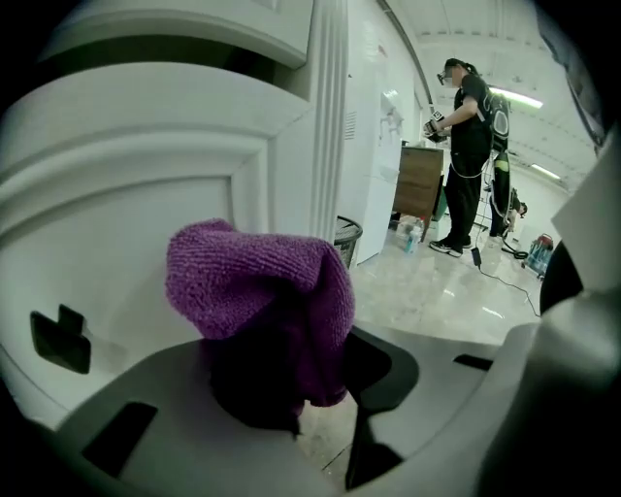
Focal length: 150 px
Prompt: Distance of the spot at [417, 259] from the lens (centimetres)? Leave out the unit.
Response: 77.5

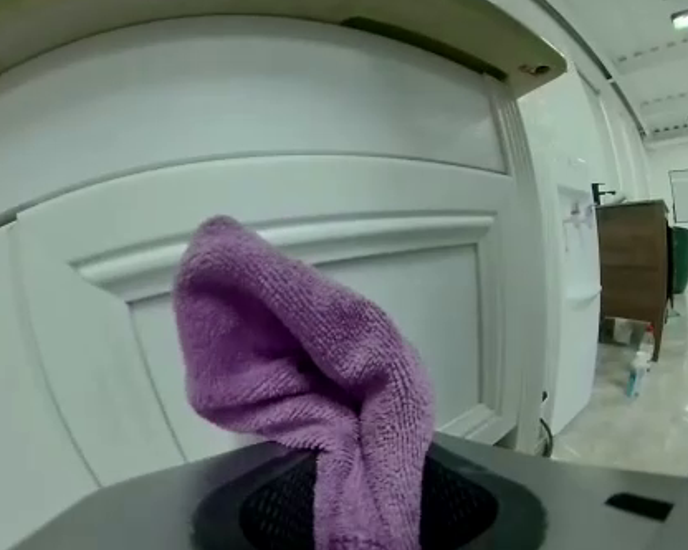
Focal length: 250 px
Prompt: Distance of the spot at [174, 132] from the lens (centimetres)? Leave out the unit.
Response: 9.5

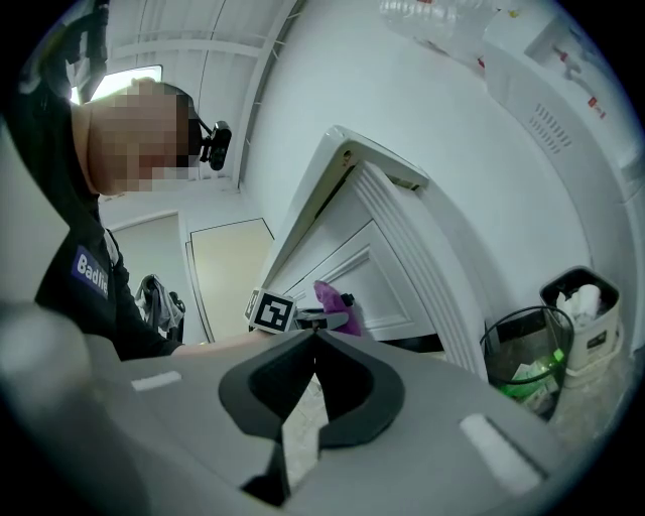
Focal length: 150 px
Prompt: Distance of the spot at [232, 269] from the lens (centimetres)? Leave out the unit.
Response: 144.4

